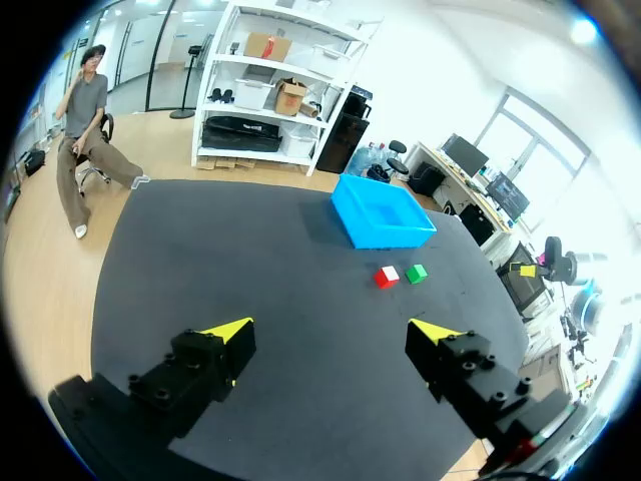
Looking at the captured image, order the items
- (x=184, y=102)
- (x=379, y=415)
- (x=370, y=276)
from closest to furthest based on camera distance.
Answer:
1. (x=379, y=415)
2. (x=370, y=276)
3. (x=184, y=102)

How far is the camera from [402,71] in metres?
1.612

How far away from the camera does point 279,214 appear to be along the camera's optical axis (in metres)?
0.397

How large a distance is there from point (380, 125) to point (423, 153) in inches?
34.38

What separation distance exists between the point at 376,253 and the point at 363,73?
2.073m

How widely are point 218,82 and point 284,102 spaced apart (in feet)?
2.267

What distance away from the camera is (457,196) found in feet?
8.352

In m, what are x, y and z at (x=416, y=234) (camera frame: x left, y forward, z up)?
(-0.199, 0.460, 0.023)

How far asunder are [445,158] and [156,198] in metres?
3.007

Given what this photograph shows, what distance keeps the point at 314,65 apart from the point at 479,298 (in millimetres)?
1680

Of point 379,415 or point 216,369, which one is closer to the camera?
point 216,369

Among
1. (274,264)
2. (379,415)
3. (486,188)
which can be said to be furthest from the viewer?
(486,188)

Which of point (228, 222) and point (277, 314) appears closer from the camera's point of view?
point (277, 314)

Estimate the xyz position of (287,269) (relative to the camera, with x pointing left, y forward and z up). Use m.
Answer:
(0.065, 0.322, -0.037)

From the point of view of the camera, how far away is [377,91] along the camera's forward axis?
1758mm

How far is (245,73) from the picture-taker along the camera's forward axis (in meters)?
1.061

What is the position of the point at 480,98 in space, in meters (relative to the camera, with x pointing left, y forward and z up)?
(-2.259, 1.970, 2.203)

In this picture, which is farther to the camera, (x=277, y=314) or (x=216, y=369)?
(x=277, y=314)

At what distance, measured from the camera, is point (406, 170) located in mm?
2218

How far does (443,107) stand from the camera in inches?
81.09

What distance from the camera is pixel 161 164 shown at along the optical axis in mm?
1257

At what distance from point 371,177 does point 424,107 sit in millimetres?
1250

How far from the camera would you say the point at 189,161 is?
1417 millimetres
